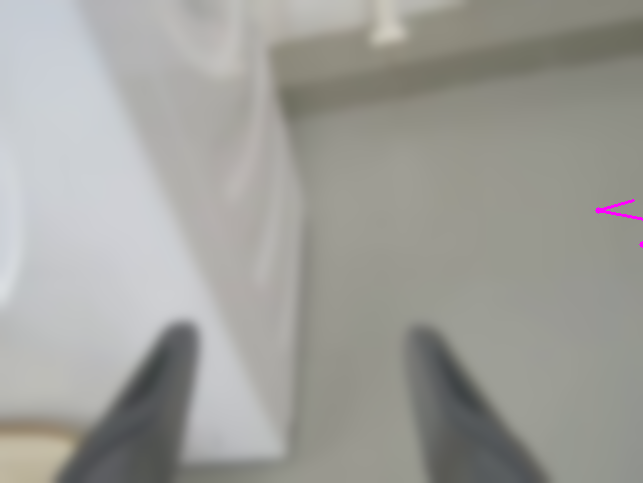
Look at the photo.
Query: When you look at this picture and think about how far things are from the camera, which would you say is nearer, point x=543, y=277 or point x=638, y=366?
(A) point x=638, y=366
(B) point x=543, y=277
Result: (A) point x=638, y=366
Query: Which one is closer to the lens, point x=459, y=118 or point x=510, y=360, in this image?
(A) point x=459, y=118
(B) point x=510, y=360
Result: (B) point x=510, y=360
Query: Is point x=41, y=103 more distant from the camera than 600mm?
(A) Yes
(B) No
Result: (B) No
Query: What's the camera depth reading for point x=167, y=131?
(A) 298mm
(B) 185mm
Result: (A) 298mm
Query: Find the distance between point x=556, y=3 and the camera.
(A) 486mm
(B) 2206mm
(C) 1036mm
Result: (C) 1036mm
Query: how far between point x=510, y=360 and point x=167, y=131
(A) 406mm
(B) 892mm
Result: (A) 406mm
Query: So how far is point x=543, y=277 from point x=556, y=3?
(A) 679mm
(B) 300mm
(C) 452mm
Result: (A) 679mm
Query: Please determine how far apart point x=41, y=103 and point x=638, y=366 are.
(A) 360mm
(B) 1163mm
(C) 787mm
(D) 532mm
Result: (D) 532mm
